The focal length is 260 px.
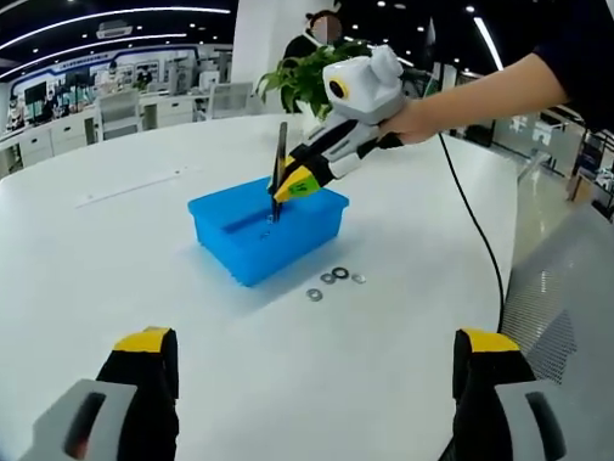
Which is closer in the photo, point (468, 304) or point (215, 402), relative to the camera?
point (215, 402)

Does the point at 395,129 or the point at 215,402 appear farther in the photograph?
the point at 395,129

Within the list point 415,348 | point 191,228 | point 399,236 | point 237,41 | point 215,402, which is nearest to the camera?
point 215,402

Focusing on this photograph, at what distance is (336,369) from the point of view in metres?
0.181

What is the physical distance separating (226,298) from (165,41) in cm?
638.3

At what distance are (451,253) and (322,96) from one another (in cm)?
52.4

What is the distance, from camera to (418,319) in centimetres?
22.8

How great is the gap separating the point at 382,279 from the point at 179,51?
20.860ft

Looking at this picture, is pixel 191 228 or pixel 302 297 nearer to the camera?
pixel 302 297

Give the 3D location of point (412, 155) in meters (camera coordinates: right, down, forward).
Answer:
(0.362, -0.256, 0.799)

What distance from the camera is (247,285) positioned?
24.7cm

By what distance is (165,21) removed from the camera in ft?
11.291

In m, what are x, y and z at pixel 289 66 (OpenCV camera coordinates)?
(-0.058, -0.521, 0.697)

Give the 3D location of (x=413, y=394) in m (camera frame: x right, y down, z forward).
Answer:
(0.082, 0.130, 0.159)

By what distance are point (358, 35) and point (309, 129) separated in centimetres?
505.9

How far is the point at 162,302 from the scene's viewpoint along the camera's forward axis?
0.703 ft

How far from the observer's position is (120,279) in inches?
8.91

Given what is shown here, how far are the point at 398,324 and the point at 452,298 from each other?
0.279 feet

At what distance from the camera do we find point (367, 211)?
1.355 ft

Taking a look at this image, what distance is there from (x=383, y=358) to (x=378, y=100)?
24.1 centimetres

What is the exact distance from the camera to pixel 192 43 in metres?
4.232

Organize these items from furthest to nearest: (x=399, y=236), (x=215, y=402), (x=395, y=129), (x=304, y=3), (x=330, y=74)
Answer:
(x=304, y=3) > (x=399, y=236) > (x=395, y=129) > (x=330, y=74) > (x=215, y=402)

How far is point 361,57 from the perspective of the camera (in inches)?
8.80
